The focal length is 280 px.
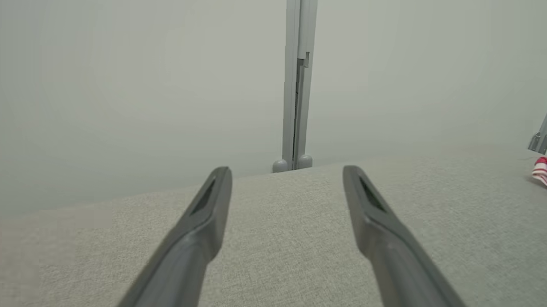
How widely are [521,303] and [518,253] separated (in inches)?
2.58

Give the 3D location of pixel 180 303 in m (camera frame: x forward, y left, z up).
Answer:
(0.061, 0.020, -0.032)

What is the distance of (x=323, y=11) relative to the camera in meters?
0.61

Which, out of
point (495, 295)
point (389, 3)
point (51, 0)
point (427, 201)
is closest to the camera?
point (495, 295)

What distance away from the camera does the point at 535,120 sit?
0.95 metres

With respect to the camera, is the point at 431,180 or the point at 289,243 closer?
the point at 289,243

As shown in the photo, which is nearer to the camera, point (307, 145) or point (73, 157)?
point (73, 157)

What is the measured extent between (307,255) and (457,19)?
78.4cm

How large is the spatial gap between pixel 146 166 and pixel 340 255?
513 millimetres

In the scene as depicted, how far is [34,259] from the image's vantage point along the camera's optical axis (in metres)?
0.26

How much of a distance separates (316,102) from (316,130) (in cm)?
7.5

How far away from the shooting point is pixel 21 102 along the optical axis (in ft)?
1.69

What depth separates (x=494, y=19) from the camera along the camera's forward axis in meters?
0.72

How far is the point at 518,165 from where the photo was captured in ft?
1.42

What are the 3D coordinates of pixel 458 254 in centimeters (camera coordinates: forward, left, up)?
(24.5, -17.2, -9.5)

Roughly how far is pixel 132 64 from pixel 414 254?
0.59m

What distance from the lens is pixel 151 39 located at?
535mm

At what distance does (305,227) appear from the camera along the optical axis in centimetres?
28.6

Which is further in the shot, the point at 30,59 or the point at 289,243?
the point at 30,59

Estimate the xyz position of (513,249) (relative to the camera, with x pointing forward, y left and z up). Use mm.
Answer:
(250, -235, -94)

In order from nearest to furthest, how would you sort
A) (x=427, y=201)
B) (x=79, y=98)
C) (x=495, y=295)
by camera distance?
1. (x=495, y=295)
2. (x=427, y=201)
3. (x=79, y=98)

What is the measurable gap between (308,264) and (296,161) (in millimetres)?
521

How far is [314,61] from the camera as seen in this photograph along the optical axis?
655mm
